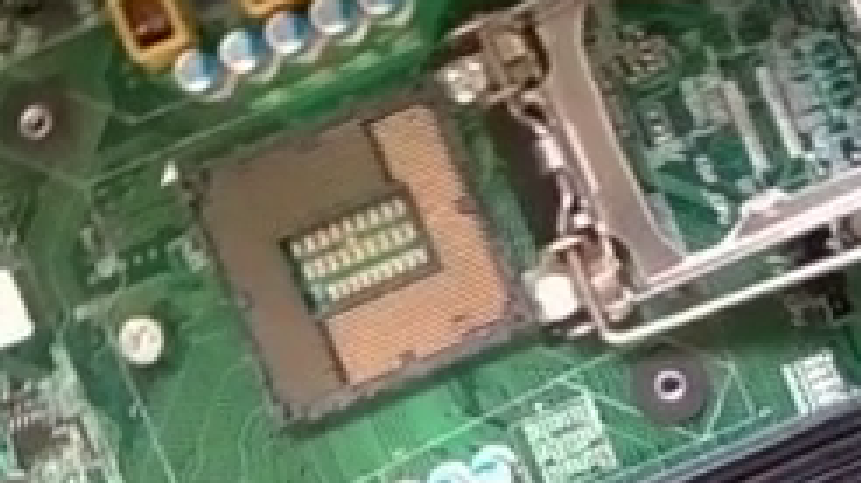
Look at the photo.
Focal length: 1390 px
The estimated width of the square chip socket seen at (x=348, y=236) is 0.039 metres.
